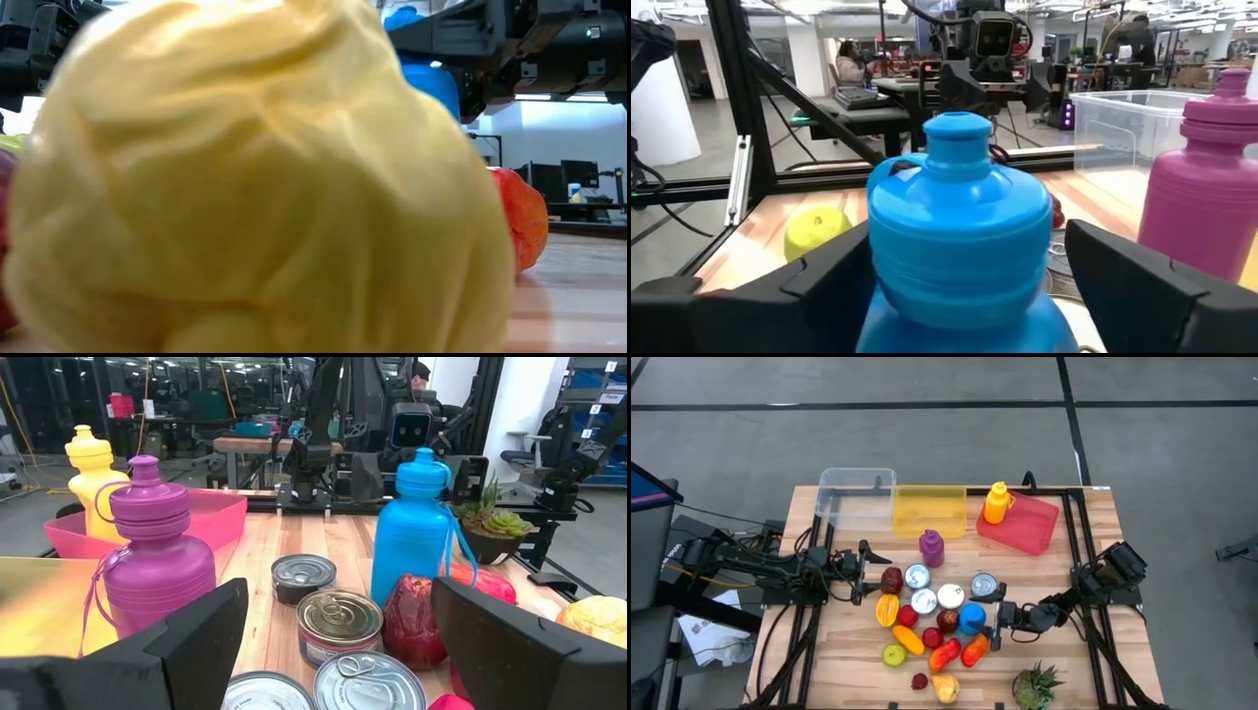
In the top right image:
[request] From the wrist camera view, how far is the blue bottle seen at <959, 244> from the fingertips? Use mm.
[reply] 46
